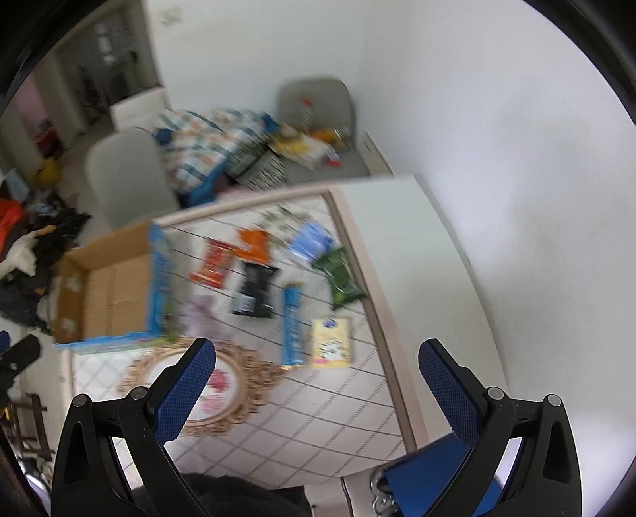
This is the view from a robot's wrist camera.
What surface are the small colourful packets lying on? A table with a white, diamond-patterned cover
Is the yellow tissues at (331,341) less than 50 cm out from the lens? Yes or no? Yes
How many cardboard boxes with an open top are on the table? There is one open cardboard box on the table.
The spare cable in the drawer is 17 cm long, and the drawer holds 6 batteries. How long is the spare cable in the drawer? 17 cm
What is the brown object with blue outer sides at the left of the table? An open cardboard box
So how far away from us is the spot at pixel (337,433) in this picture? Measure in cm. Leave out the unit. 37.7
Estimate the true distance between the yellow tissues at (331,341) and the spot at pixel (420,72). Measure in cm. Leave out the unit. 79.9
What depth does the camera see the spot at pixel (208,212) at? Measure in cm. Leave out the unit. 57.7
